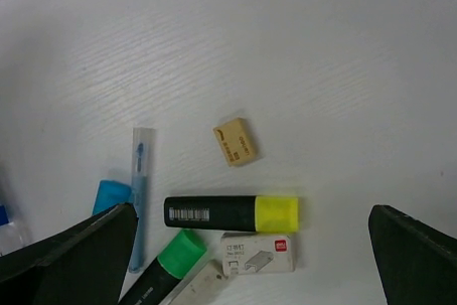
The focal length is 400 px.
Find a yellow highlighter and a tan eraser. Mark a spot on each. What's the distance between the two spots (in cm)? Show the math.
Yellow highlighter: pixel (232, 211), depth ~ 29.7 cm
Tan eraser: pixel (236, 141), depth ~ 29.6 cm
Gap in the image plane ~ 5.3 cm
Depth gap = 29.7 - 29.6 = 0.1 cm
Distance = sqrt(gap in the image plane**2 + depth gap**2) = sqrt(5.3**2 + 0.1**2) = 5.3 cm
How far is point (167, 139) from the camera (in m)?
0.314
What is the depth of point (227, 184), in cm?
31.1
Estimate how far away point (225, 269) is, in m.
0.301
